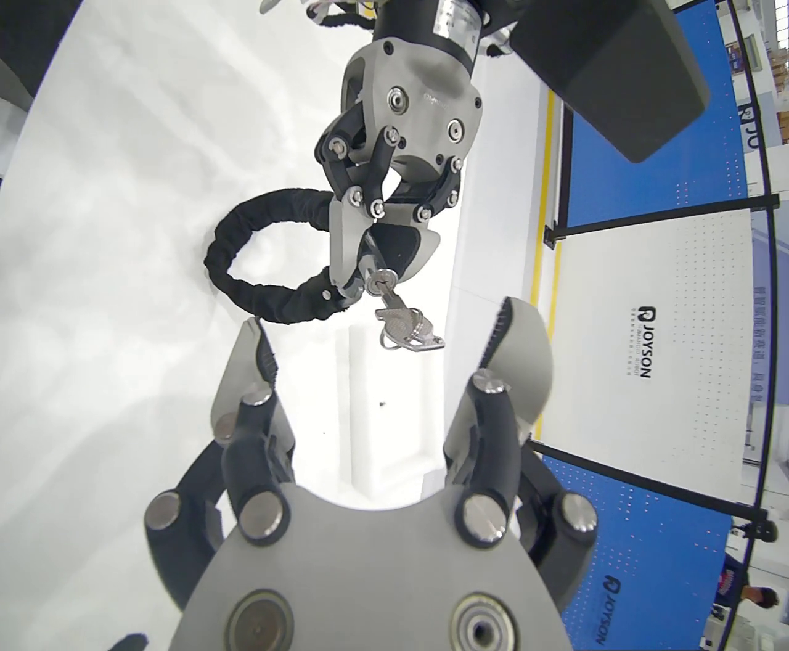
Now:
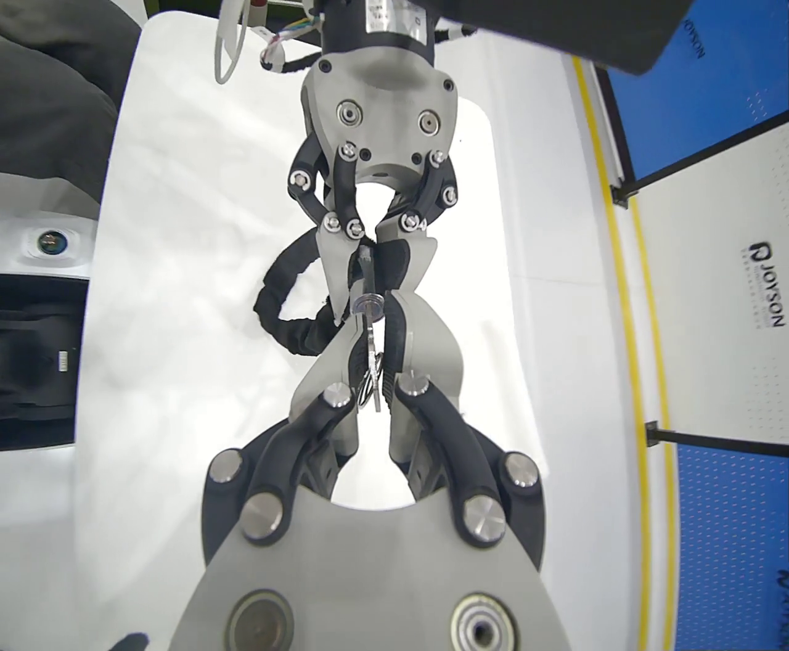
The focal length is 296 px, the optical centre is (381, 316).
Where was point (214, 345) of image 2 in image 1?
[146, 288]
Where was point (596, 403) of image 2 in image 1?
hidden
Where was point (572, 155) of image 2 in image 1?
[524, 189]
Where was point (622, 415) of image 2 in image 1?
hidden
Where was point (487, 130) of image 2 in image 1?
hidden
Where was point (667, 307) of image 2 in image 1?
[562, 341]
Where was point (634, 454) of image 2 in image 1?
hidden
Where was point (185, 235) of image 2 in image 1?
[137, 154]
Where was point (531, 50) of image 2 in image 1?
[516, 80]
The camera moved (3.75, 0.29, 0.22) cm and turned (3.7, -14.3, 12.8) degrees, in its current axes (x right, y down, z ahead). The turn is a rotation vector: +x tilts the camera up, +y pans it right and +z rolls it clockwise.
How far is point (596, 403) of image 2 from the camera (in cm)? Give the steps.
In image 1: hidden, so can't triangulate
Estimated depth ~ 150.4 cm
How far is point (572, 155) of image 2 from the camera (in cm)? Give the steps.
In image 1: (524, 189)
Lens distortion: too large to triangulate
Estimated depth ~ 176.6 cm
